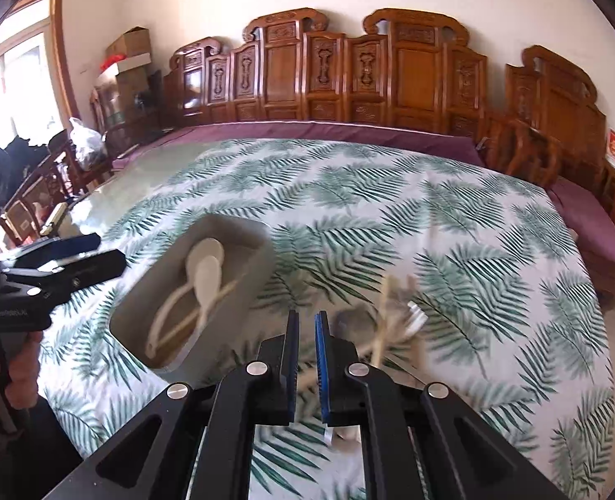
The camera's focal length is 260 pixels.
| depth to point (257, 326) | 25.8 centimeters |
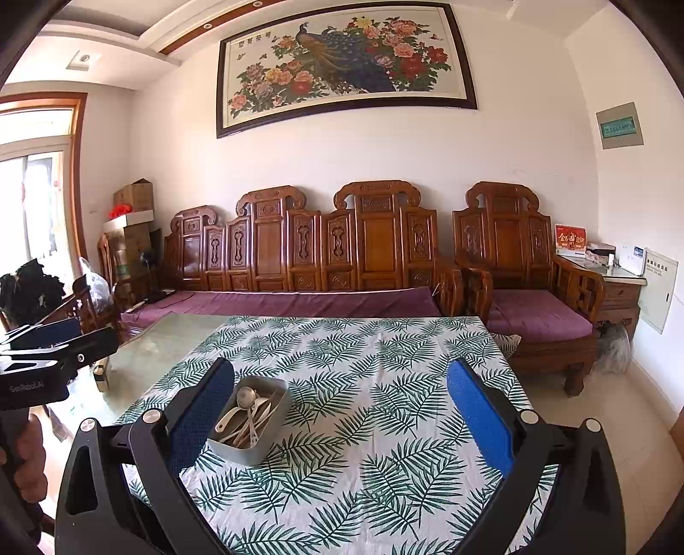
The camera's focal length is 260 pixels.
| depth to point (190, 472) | 33.1 centimeters |
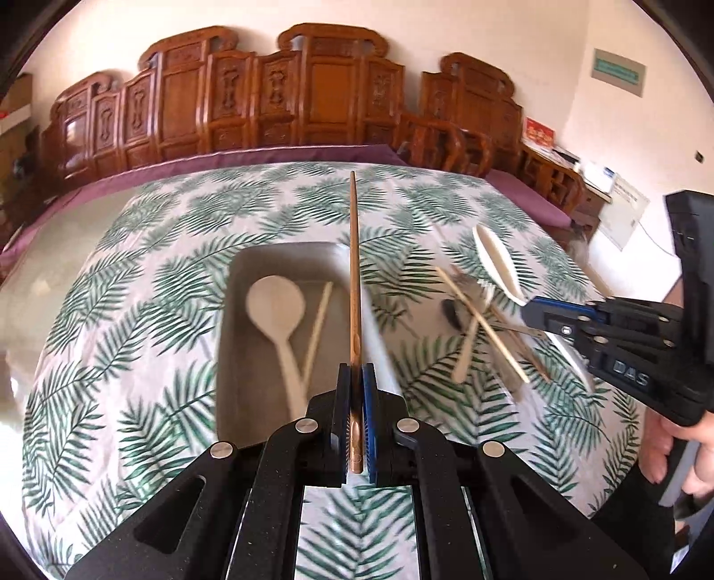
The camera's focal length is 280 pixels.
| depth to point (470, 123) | 114.9 centimeters |
